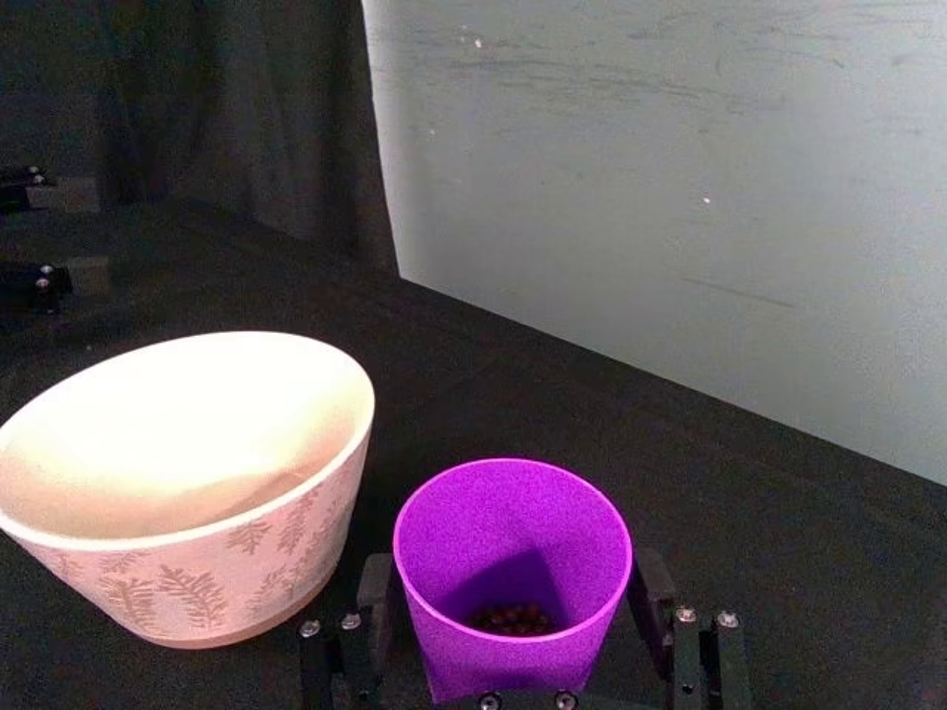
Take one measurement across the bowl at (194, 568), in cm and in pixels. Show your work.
Actual size ≈ 13.1 cm
Edge pixels: (187, 337), (187, 648)
Apparent size = 648 − 337 = 311 px
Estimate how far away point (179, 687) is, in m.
0.208
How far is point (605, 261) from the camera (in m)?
0.727
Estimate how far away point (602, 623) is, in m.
0.153
